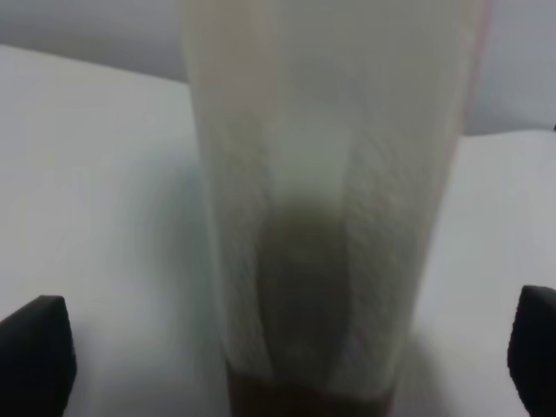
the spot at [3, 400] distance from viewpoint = 0.09 m
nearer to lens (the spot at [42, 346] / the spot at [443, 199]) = The spot at [42, 346]
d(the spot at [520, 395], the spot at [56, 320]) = 0.10 m
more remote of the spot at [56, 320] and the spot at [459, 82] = The spot at [459, 82]
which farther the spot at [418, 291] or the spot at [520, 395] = The spot at [418, 291]
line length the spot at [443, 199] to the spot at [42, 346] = 0.16 m
